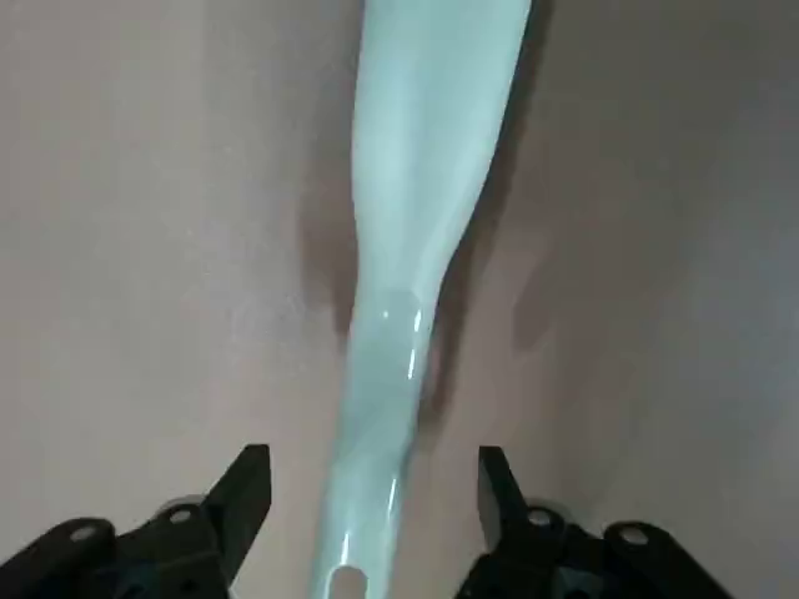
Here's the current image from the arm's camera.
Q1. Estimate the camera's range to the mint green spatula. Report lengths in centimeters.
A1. 12.8cm

